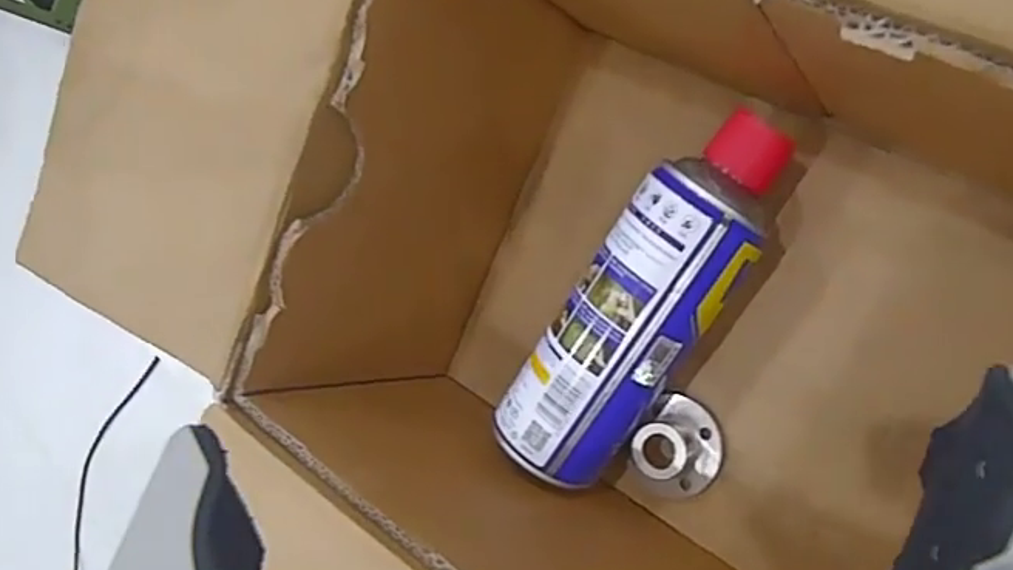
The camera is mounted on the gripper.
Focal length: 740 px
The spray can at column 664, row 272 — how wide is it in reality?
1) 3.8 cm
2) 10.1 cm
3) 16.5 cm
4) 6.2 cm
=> 4
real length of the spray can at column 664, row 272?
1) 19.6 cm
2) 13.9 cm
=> 1
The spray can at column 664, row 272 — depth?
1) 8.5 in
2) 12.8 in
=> 2
